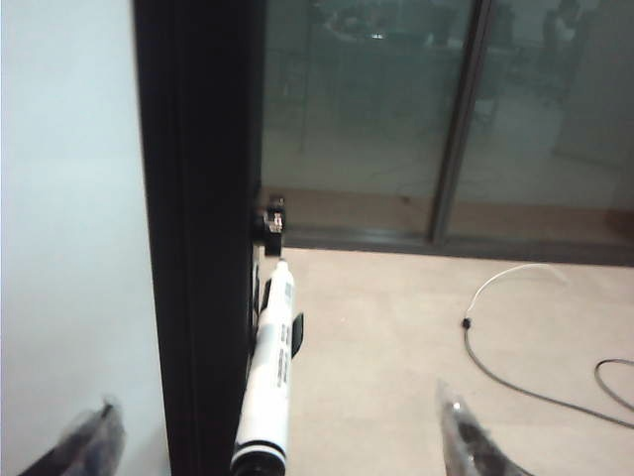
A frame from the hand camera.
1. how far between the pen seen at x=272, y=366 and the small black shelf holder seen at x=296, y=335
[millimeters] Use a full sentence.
distance from the pen seen at x=272, y=366 to the small black shelf holder seen at x=296, y=335 is roughly 33 mm
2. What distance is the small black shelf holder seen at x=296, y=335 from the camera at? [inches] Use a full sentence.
The distance between the lens and the small black shelf holder seen at x=296, y=335 is 7.4 in.
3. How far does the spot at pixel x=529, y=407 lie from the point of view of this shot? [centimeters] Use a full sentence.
The spot at pixel x=529, y=407 has a depth from the camera of 125.8 cm.
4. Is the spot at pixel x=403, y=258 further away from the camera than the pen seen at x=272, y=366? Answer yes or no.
yes
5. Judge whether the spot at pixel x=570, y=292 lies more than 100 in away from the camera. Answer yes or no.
no
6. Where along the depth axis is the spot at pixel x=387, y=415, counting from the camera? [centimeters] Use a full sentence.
The z-distance from the camera to the spot at pixel x=387, y=415 is 118.9 cm.
